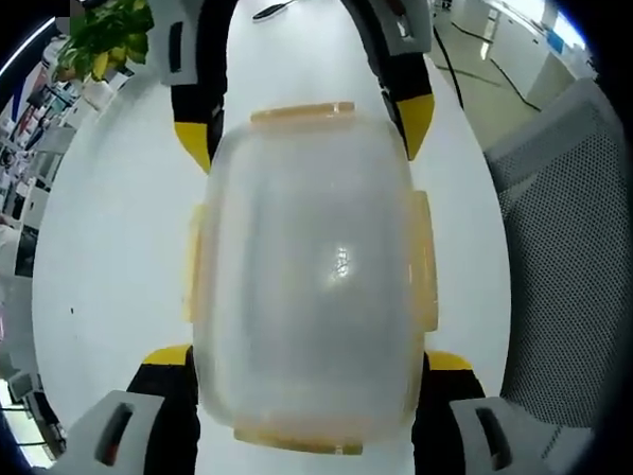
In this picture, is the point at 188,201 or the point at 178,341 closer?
the point at 178,341

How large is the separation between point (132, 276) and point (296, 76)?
30.6 cm

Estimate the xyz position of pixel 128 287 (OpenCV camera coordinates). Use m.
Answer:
(-0.211, 0.054, 0.182)

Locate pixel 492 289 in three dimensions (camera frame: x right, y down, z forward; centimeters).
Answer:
(14.9, 4.2, 14.2)

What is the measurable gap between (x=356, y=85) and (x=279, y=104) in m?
0.091

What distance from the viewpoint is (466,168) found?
172mm

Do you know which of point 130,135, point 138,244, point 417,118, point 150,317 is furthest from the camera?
point 130,135

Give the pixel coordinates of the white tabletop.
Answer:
(111, 249)

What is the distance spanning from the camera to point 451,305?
0.144 metres

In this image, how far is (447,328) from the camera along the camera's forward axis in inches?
5.52

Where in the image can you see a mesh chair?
(567, 260)

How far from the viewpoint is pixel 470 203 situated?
0.163 m

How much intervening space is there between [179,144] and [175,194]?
7.5 centimetres

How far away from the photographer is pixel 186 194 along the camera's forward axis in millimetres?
199

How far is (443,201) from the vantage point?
166 millimetres

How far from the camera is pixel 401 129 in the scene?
99 millimetres

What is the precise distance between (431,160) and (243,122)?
0.644 ft

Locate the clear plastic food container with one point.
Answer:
(311,270)

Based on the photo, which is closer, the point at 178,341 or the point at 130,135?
the point at 178,341

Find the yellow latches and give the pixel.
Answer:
[301, 112]

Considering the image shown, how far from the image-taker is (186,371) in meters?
0.066
